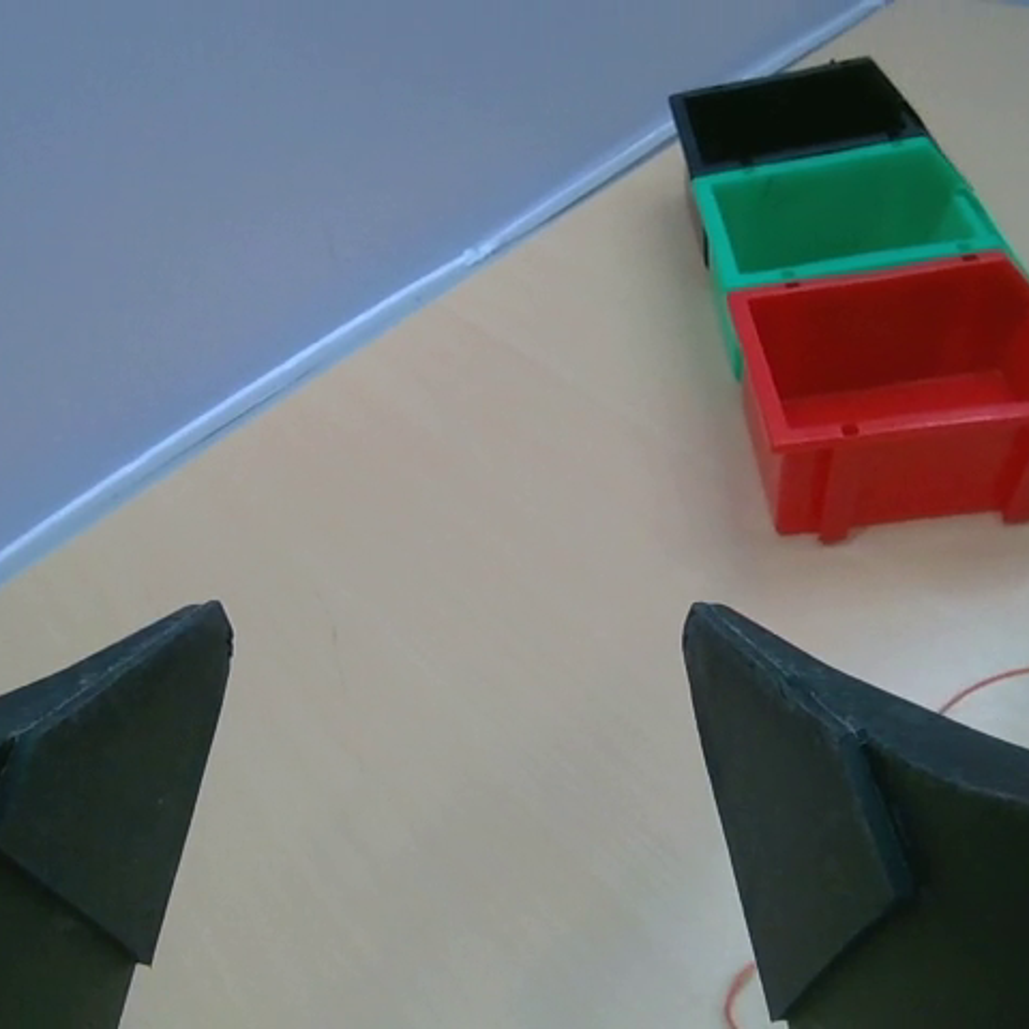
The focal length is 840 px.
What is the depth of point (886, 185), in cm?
51.9
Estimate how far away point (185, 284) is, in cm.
54.8
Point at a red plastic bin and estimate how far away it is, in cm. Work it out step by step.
Position in the image: (918, 391)
Edges: (925, 264), (963, 510)
Span in pixels = √((963 − 925)² + (510 − 264)²) = 249 px
Actual span ≈ 12.8 cm
Distance = focal length × actual span ÷ span in pixels = 840 × 12.8 ÷ 249 = 43.2 cm
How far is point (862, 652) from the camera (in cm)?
38.9
